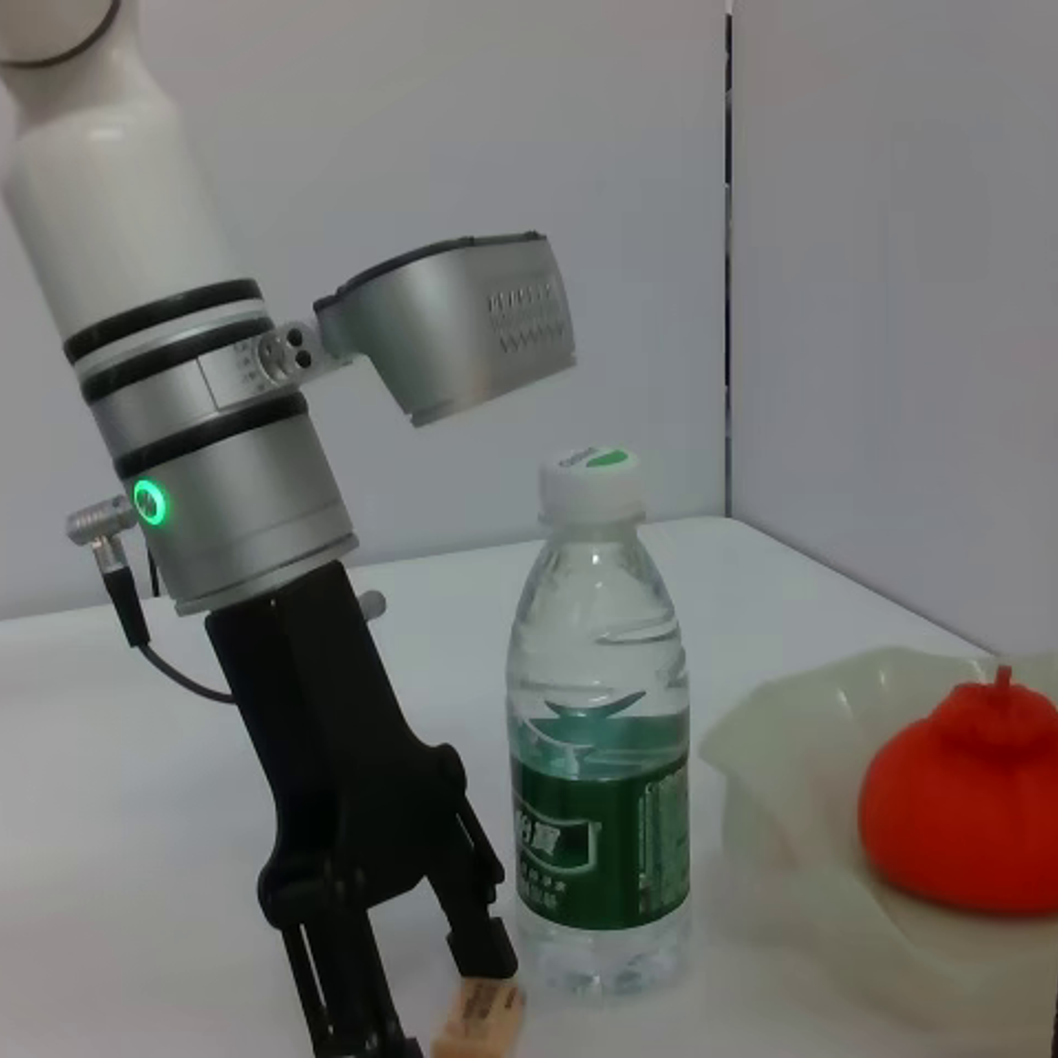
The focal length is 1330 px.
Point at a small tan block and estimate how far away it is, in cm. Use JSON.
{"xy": [481, 1008], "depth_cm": 42.0}
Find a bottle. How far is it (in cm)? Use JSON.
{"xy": [598, 748], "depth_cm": 41.2}
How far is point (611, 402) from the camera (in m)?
0.915
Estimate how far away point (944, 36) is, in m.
0.666
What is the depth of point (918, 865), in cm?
47.2
